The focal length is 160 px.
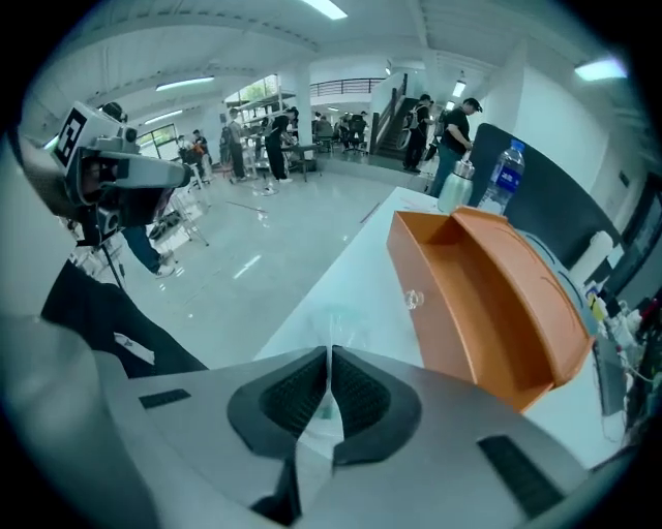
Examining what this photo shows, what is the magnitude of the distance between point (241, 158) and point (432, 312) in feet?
13.118

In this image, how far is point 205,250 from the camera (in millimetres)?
1407

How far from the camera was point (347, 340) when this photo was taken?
0.455ft

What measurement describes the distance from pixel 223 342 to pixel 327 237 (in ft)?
4.148

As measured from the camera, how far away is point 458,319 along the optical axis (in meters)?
0.145

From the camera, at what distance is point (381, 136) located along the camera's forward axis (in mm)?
3266

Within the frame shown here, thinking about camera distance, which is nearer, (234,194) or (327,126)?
(234,194)

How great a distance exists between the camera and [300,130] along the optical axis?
263.6 cm

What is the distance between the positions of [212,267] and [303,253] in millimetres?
880

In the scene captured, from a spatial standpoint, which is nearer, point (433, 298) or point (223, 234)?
point (433, 298)

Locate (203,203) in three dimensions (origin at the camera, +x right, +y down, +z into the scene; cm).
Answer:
(-226.9, -117.0, 217.3)

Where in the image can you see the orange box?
[486, 300]

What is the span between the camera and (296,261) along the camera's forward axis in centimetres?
132.1

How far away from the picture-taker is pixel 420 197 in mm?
395

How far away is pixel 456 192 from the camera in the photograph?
11.64 inches

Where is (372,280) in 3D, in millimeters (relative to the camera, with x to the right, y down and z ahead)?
(51, 14, 189)

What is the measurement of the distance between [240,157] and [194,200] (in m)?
1.300

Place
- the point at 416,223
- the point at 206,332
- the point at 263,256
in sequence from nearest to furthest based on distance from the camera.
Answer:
the point at 416,223 → the point at 206,332 → the point at 263,256
